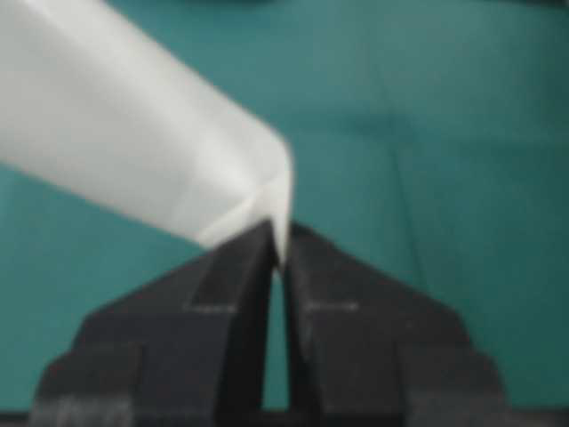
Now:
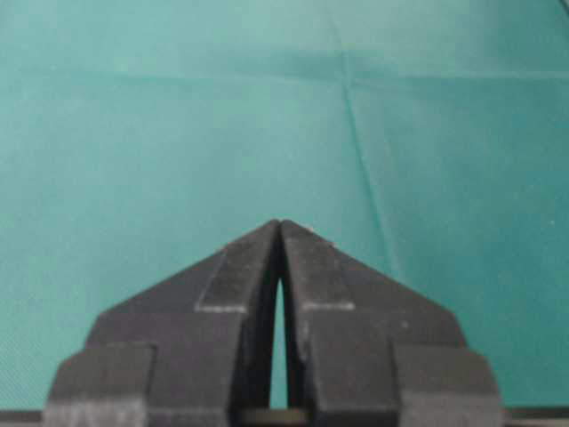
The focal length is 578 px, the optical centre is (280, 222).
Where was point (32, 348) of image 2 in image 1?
hidden
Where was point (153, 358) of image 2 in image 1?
on the gripper
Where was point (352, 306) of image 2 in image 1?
on the gripper
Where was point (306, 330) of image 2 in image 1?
on the gripper
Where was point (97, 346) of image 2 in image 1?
on the gripper
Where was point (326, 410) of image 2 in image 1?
on the gripper
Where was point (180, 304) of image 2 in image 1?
on the gripper
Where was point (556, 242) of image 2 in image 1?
out of view
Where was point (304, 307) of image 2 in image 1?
on the gripper
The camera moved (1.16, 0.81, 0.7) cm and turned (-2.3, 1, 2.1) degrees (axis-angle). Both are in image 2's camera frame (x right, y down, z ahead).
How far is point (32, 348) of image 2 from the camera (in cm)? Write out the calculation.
Same point in image 1: hidden, so can't triangulate
Depth ≈ 26.1 cm
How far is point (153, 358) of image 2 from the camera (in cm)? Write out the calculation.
Same point in image 1: it moves with the camera, so can't triangulate
Depth ≈ 7.9 cm
